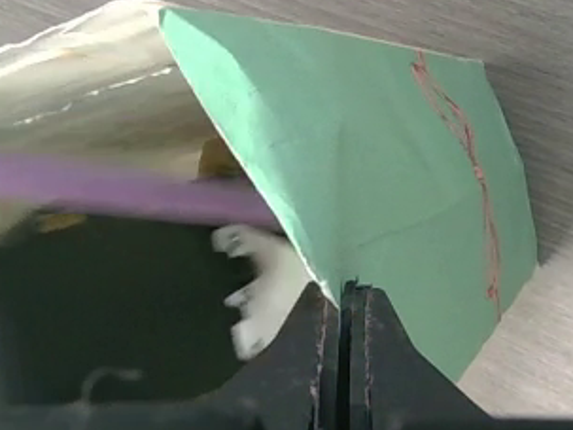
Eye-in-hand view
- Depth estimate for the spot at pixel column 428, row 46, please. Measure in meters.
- Depth: 0.385 meters.
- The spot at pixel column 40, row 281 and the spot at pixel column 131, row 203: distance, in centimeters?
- Straight line: 2.9 centimeters.
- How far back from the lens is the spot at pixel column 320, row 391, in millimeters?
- That's 90 millimeters.
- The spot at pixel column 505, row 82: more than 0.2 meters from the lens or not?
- Yes.
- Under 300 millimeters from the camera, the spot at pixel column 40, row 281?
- Yes.
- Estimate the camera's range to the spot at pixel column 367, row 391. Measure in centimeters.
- I'd estimate 8.9 centimeters.
